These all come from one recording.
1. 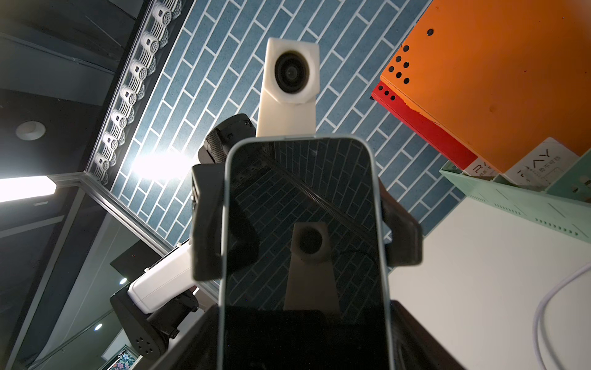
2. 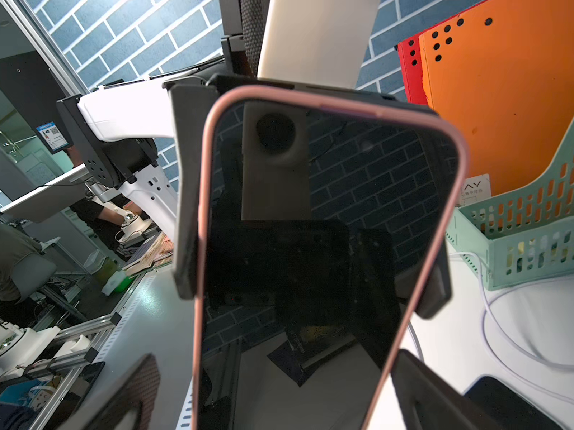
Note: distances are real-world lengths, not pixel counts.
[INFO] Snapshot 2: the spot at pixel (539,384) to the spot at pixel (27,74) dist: 42.9in
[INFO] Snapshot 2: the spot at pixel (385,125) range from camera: 2.6in
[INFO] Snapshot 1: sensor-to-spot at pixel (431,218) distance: 21.2in
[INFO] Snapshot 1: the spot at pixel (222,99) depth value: 23.2in
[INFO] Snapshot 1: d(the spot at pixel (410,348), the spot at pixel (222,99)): 25.3in
